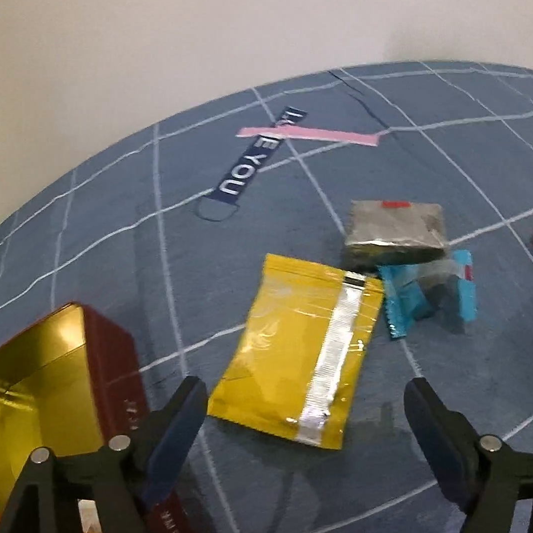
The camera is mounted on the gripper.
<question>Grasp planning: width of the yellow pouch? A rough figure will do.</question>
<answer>63 mm.</answer>
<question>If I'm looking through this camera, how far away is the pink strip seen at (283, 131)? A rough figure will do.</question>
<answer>260 mm.</answer>
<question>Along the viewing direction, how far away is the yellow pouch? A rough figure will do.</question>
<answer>146 mm.</answer>
